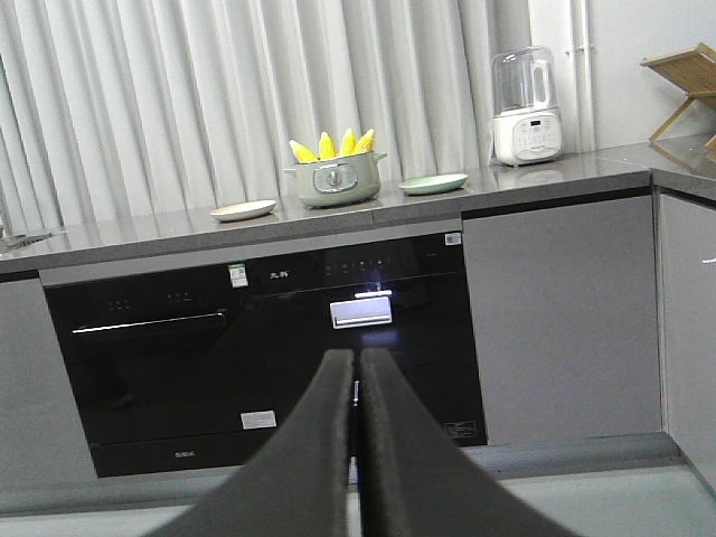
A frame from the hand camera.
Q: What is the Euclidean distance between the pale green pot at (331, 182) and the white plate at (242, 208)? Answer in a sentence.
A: They're about 1.1ft apart.
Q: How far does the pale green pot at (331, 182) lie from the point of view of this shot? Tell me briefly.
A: Somewhere near 5.0ft.
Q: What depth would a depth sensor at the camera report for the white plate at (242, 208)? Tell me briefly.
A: 5.5ft.
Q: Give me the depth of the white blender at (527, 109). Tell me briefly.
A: 5.9ft or so.
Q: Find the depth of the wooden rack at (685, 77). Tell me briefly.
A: Roughly 5.7ft from the viewpoint.
